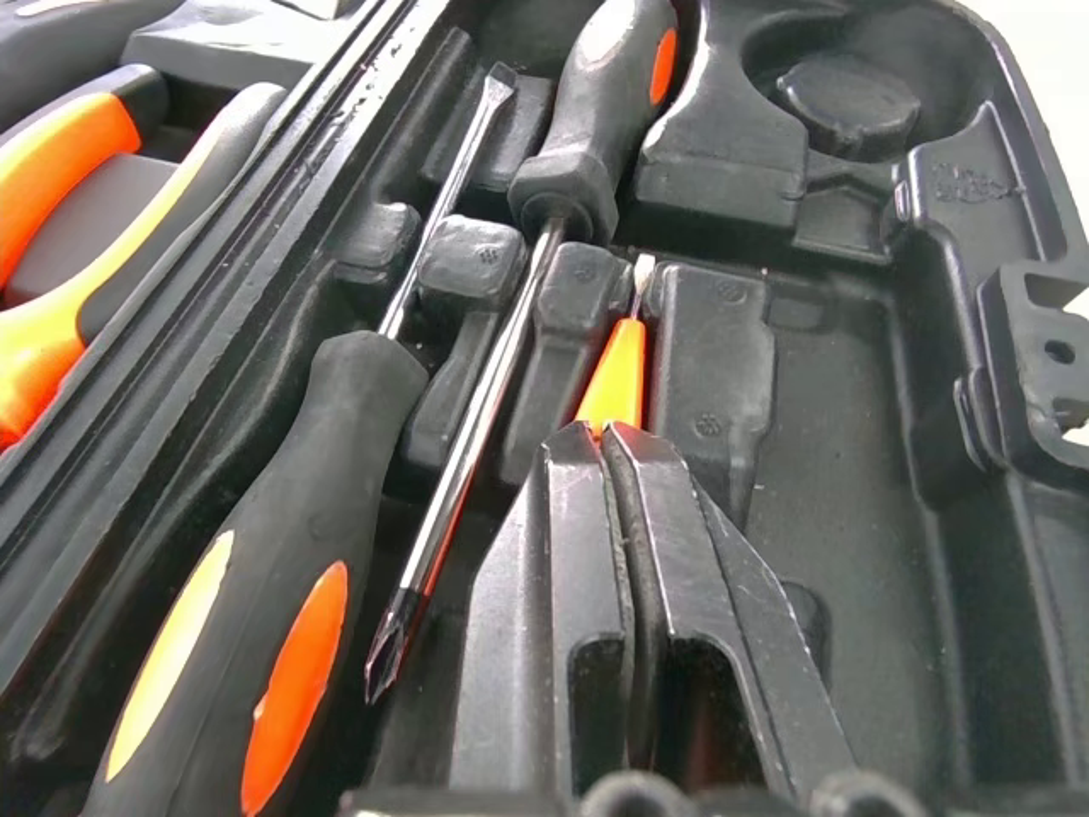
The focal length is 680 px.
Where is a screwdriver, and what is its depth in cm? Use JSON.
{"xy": [213, 732], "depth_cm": 7.7}
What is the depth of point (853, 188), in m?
0.147
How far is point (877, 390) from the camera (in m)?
0.128
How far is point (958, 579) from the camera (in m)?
0.105
